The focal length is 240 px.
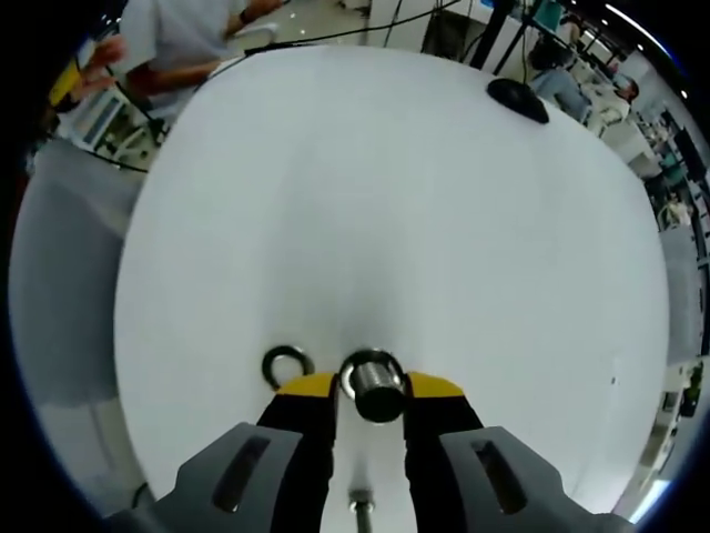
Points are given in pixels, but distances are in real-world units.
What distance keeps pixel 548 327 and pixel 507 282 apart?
6.2cm

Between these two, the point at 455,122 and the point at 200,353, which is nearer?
the point at 200,353

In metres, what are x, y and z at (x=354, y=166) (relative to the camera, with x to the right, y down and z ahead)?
(-0.006, -0.082, 0.169)

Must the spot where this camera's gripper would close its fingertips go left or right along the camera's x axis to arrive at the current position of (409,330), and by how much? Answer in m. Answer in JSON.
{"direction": "right", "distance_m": 0.027}

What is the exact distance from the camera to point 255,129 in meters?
0.175

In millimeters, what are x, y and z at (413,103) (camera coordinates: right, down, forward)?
(52, -172, 193)

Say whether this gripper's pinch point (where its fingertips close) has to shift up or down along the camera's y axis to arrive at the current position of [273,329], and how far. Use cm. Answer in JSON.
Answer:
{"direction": "up", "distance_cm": 2.5}

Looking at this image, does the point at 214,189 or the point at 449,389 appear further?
the point at 214,189

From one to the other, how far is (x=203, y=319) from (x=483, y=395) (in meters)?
0.208

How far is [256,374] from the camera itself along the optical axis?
133 millimetres

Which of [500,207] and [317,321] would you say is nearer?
[317,321]

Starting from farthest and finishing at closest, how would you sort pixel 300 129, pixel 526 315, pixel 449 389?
1. pixel 300 129
2. pixel 526 315
3. pixel 449 389

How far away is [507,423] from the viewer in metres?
0.133

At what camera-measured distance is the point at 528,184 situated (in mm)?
181

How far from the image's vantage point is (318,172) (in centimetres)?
16.6

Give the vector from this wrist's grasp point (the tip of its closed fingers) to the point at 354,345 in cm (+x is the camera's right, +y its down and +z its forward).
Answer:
(-0.9, -1.6, 1.6)

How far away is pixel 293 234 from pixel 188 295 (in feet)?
0.310

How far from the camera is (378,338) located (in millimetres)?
144

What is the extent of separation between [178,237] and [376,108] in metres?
0.213

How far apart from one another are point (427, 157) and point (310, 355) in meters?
0.177

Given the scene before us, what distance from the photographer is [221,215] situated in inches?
6.09

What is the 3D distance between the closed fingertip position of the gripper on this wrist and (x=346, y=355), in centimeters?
2.2

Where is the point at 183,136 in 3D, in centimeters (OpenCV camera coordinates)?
(-20.0, -15.3, 17.3)

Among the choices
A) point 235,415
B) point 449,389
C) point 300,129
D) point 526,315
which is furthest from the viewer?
point 300,129

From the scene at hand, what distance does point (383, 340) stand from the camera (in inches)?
5.65

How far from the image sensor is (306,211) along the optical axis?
0.521 feet

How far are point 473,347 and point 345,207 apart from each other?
5.24 inches
